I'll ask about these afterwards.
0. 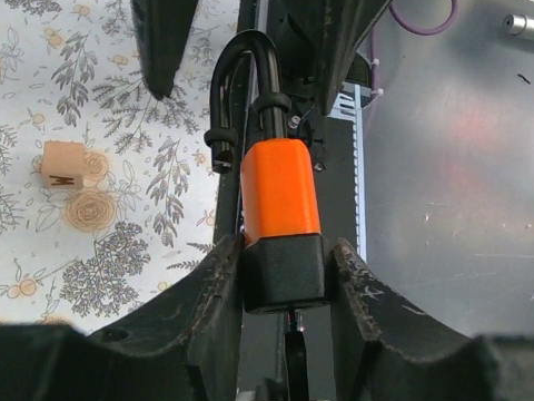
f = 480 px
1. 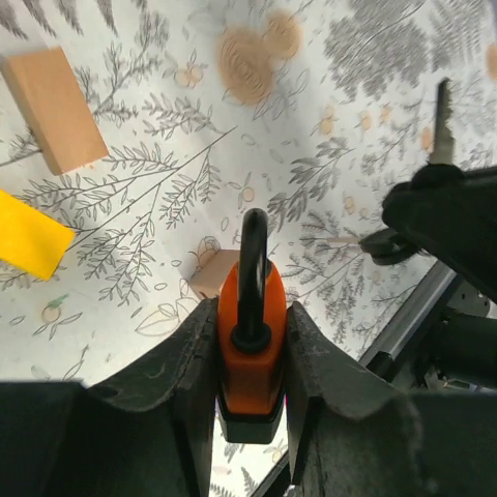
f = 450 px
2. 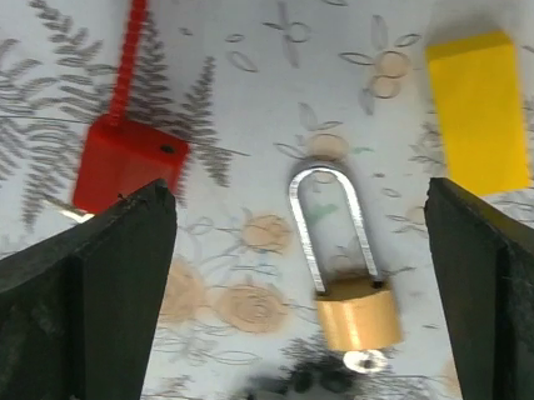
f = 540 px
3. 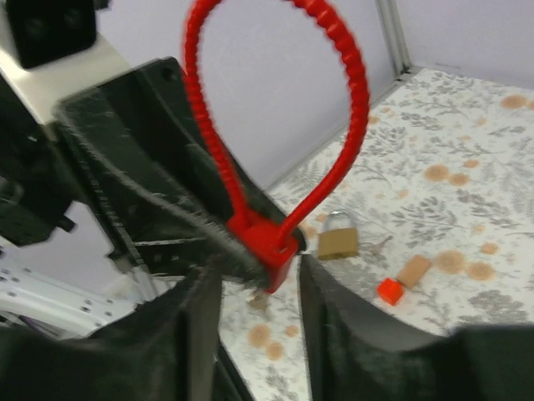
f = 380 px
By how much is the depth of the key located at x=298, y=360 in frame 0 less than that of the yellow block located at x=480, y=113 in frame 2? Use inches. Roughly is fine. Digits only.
2
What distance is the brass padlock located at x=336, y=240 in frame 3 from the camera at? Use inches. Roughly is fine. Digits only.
25
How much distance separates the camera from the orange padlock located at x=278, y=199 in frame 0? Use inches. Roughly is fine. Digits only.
5
